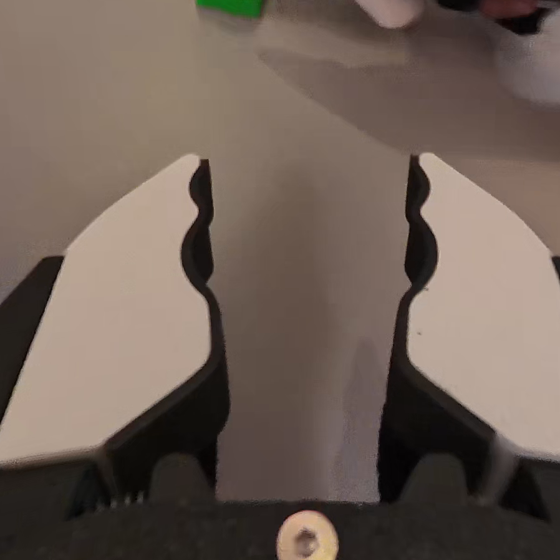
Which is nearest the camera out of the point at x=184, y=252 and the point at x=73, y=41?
point at x=184, y=252

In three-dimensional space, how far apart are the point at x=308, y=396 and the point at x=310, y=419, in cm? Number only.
0.8

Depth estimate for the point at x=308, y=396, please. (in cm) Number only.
19.9

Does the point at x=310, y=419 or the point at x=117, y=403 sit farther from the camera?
point at x=310, y=419

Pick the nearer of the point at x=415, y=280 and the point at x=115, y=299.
point at x=115, y=299

